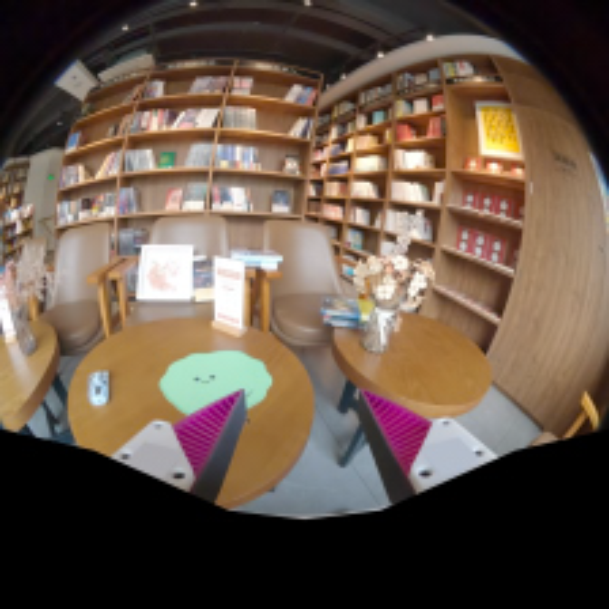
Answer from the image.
Say how far pixel (381,142) is from the upright display board seen at (169,273). Measure in m. Approximately 3.12 meters.
camera to pixel (278,240) distance pls
Measure in m. Approximately 1.31 meters.
How far is pixel (447,414) from where the picture was taken in m? Approximately 0.48 meters.
Distance from camera: which is greater, pixel (468,142) or the upright display board seen at (169,273)? Pixel (468,142).
camera to pixel (148,175) distance pls
Measure in m. Approximately 1.60 meters.
I want to know how far the green mat seen at (213,379) is from the camera. Measure in m. Approximately 0.48 meters.
Depth-wise, which is further back, pixel (153,142) or pixel (381,142)? Pixel (381,142).
